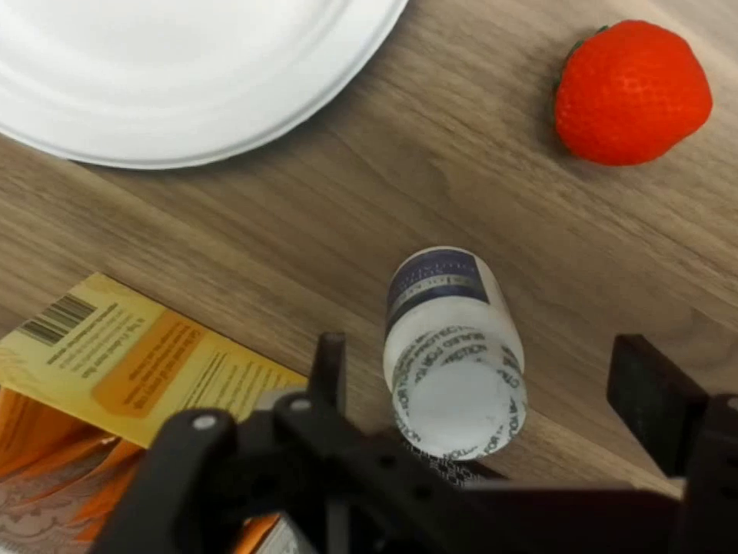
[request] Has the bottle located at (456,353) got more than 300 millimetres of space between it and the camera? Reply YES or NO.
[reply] NO
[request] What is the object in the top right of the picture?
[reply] It is a red strawberry.
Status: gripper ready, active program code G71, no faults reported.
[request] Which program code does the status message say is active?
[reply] G71
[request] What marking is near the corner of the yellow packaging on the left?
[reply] It has a barcode made of dark parallel lines.
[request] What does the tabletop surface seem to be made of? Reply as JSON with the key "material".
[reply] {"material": "wood or wood-look laminate"}
